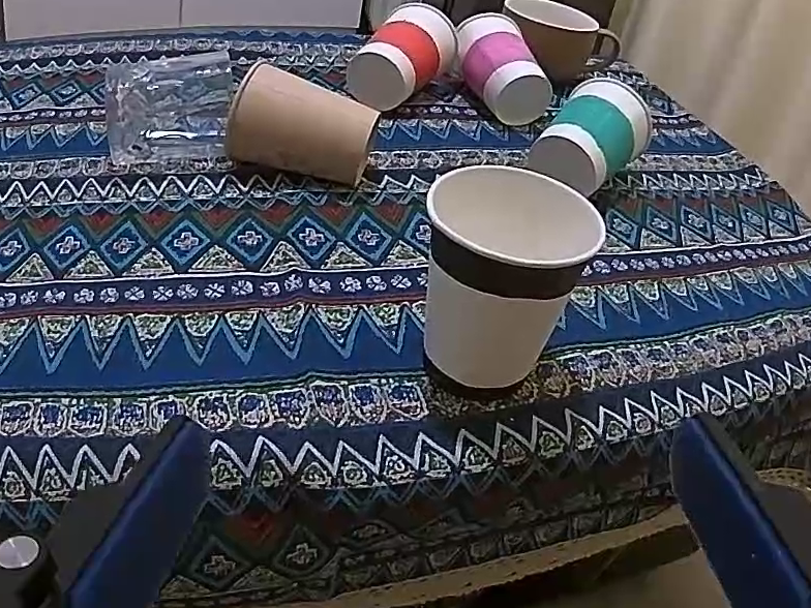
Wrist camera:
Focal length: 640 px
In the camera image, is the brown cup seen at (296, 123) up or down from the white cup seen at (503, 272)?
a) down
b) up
b)
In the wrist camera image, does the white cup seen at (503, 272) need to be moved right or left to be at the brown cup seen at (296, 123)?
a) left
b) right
a)
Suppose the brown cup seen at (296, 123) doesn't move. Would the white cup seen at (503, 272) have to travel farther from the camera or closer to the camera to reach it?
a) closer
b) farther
b)
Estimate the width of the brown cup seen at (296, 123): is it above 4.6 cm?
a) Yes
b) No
a)
